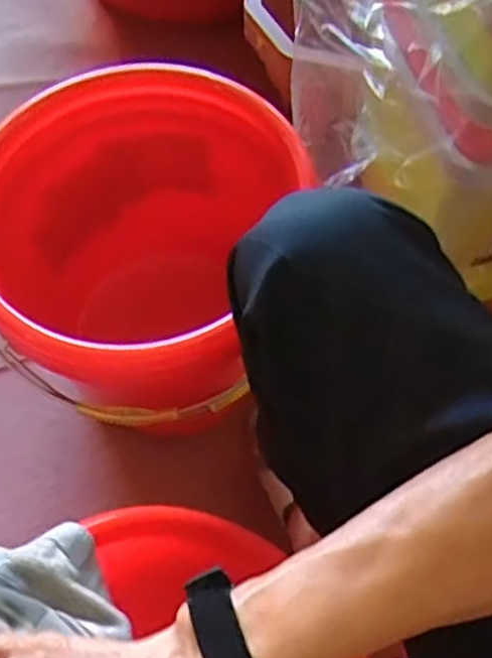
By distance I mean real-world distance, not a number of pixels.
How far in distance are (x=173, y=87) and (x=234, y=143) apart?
0.080 m

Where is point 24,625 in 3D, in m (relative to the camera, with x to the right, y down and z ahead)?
(-0.115, 0.153, 0.370)

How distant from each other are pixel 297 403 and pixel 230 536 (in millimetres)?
163

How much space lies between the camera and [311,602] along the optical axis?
1.072 feet

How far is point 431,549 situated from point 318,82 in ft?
1.585

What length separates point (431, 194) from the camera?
25.69 inches

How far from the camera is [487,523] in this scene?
32.2 centimetres

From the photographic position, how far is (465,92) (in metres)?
0.523

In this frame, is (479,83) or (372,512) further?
(479,83)

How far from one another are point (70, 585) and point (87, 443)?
0.414 meters

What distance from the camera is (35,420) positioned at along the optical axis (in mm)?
827

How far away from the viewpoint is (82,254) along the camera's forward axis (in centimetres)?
84.2

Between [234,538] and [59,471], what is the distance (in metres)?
0.363

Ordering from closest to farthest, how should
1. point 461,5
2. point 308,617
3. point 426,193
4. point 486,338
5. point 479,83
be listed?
point 308,617
point 486,338
point 461,5
point 479,83
point 426,193

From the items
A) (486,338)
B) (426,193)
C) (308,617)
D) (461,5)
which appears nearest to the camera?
(308,617)

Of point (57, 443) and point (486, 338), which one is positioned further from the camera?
point (57, 443)

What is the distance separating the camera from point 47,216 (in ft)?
2.622

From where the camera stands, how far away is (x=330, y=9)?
59.7cm

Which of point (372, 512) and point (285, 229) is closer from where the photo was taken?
point (372, 512)

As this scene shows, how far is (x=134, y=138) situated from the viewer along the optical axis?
2.347ft

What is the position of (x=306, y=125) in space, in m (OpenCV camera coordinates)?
(0.057, -0.191, 0.672)

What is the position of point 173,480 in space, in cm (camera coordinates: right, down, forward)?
(-8.3, 17.3, 82.1)
